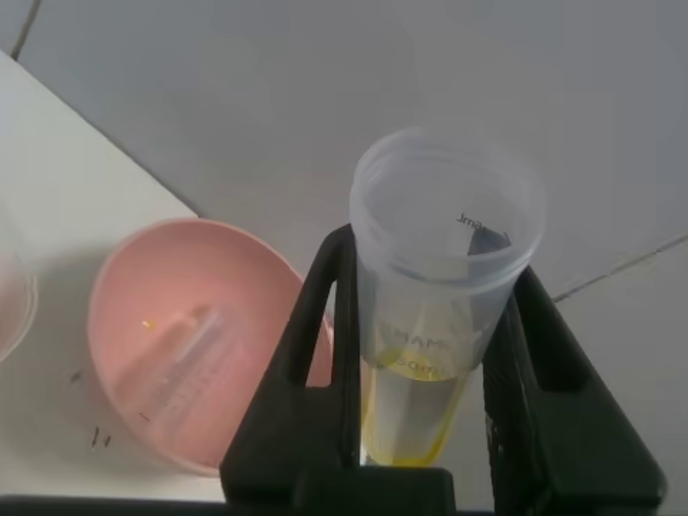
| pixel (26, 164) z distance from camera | 311 millimetres |
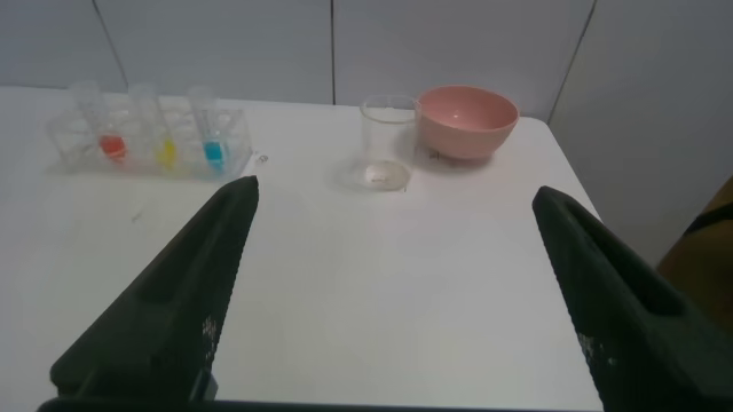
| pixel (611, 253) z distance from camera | 89 millimetres |
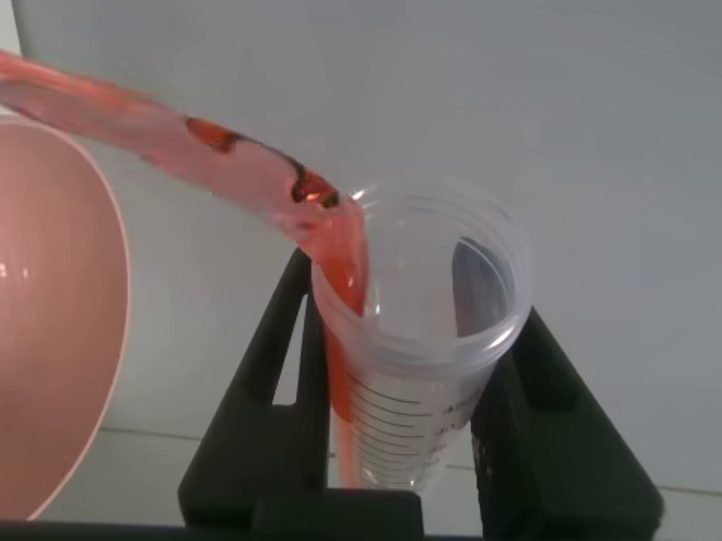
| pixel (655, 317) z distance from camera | 319 millimetres |
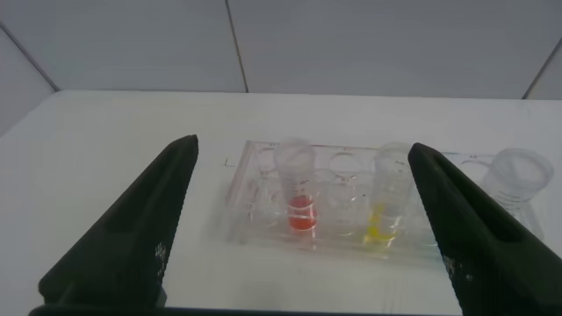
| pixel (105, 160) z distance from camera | 401 millimetres |
